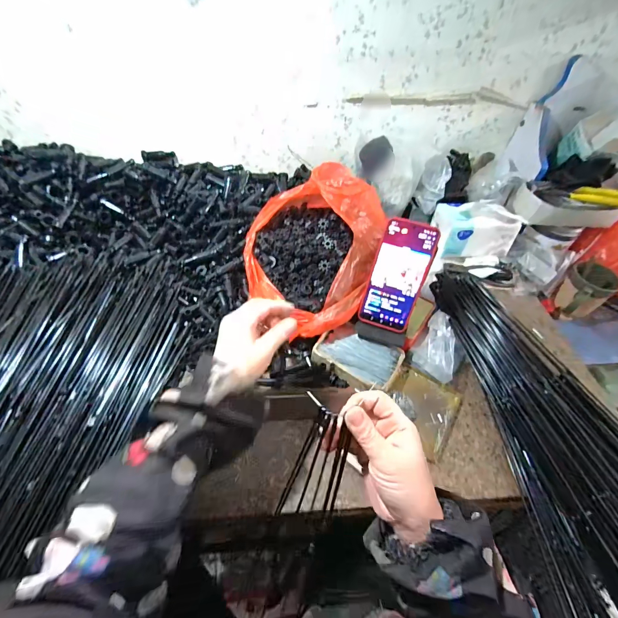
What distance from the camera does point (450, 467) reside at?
431 millimetres

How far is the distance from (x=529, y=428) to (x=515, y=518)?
0.114 meters

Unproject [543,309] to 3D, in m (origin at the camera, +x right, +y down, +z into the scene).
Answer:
(0.487, 0.002, 0.650)

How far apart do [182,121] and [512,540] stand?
891mm

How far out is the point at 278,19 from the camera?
525mm

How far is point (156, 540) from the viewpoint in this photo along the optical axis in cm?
27.9

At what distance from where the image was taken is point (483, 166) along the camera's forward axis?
663mm

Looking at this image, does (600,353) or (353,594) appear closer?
(353,594)

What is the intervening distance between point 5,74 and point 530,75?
987 millimetres

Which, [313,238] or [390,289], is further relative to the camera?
[313,238]

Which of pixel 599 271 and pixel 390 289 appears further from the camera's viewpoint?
pixel 599 271

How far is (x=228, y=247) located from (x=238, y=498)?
411 millimetres

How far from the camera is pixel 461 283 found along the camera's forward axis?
56.7 cm

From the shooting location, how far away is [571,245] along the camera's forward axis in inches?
27.24

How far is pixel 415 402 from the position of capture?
48.7 cm

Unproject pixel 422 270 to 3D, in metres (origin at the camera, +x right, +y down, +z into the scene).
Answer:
(0.165, -0.056, 0.456)

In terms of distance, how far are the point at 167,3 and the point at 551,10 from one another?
2.159ft

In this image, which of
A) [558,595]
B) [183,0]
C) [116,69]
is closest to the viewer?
[558,595]

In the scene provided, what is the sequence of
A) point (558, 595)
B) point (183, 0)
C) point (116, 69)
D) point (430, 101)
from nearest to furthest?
1. point (558, 595)
2. point (183, 0)
3. point (116, 69)
4. point (430, 101)

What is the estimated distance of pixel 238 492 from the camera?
0.399 metres

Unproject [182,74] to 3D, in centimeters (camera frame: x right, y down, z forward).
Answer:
(-23.9, -44.2, 59.2)

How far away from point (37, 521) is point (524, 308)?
2.742ft

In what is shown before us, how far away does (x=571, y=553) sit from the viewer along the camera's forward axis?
0.359 meters
